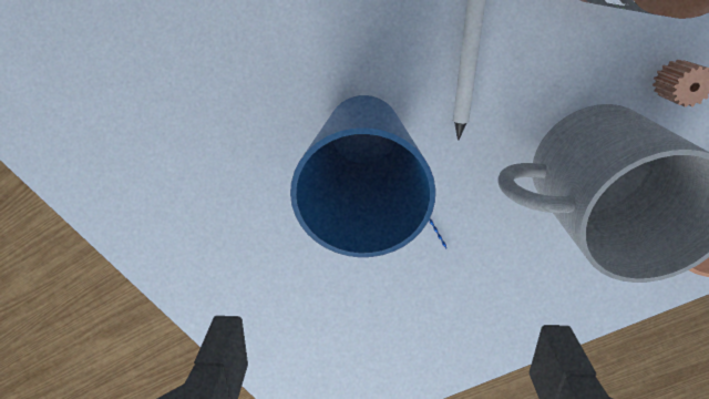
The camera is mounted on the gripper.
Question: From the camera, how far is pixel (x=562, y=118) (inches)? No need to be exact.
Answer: About 12 in from the camera.

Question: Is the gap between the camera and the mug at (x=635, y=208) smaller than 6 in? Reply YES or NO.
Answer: NO.

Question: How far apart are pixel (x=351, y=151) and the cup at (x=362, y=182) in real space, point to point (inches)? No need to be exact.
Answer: I get 1 in.

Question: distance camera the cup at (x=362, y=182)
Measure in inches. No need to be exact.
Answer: About 12 in.

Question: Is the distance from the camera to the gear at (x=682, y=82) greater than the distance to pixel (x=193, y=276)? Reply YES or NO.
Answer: NO.

